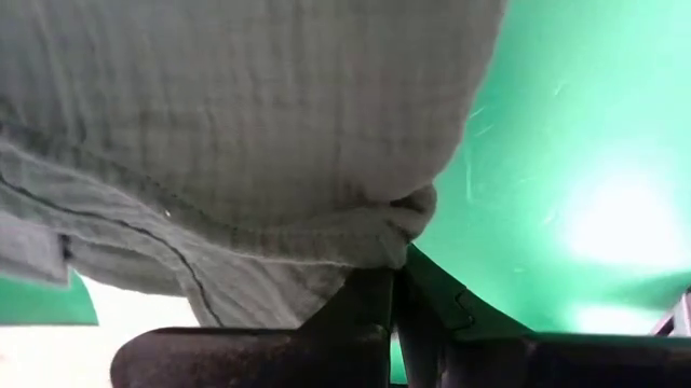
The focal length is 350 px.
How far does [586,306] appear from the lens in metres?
0.175

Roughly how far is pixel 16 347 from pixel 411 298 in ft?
0.704

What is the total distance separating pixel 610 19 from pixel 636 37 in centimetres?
1.1

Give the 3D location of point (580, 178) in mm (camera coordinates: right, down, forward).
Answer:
(90, -8, 134)

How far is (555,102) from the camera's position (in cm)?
11.8

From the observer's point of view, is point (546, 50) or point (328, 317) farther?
point (546, 50)

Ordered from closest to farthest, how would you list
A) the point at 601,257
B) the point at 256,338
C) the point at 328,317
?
the point at 256,338
the point at 328,317
the point at 601,257

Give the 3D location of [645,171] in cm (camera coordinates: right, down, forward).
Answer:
(11.4, -1.0, 13.3)

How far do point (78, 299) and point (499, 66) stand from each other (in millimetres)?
203

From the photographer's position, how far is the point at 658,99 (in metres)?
0.117

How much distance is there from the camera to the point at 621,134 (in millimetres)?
124

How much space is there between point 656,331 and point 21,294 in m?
0.318

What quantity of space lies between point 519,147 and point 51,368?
0.253 meters

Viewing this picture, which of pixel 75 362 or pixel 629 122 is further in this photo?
pixel 75 362

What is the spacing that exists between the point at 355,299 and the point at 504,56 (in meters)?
0.090

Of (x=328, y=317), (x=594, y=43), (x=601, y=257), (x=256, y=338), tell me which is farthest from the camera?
(x=601, y=257)

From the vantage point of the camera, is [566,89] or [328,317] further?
[566,89]

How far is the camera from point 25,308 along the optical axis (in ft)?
0.544

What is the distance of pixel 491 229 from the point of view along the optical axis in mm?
148

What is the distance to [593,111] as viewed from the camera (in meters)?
0.120

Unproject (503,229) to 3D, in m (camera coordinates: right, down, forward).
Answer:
(0.066, 0.013, 0.148)

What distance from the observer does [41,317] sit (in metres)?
0.168

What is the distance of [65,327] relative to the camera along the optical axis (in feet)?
0.560
